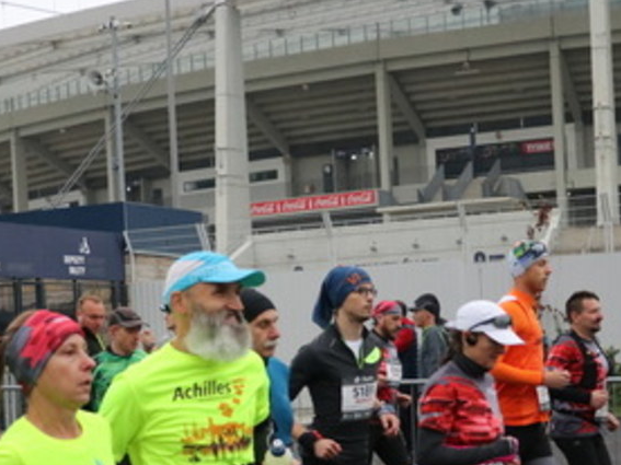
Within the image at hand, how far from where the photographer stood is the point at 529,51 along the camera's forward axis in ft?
145

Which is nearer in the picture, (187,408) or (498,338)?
(187,408)

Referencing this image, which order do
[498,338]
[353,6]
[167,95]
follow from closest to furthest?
1. [498,338]
2. [353,6]
3. [167,95]

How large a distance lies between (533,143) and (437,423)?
43.9 m

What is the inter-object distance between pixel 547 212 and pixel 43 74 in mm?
25704

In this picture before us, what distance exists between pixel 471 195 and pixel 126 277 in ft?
79.2

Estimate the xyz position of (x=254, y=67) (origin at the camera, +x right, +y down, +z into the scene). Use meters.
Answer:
(-2.22, -6.57, 47.99)

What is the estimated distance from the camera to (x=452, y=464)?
5.52 meters

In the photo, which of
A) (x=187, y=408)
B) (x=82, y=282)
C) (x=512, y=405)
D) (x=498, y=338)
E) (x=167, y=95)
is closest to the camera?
(x=187, y=408)

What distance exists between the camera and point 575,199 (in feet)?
138

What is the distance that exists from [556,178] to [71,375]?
144 feet

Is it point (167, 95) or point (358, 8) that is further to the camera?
point (167, 95)

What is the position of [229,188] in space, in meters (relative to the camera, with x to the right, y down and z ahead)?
(-2.57, -1.39, 38.17)

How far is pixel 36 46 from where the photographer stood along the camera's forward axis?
43.5m

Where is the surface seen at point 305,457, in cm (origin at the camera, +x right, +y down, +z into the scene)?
(-3, 126, 661)

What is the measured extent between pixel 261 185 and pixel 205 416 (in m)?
51.2

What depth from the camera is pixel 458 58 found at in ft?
148

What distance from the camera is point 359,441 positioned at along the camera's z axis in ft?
23.4

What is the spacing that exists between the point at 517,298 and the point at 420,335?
5592 millimetres

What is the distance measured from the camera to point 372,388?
7.28 metres

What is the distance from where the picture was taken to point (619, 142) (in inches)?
1977

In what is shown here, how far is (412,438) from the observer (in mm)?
11995

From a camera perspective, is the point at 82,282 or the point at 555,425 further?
the point at 82,282
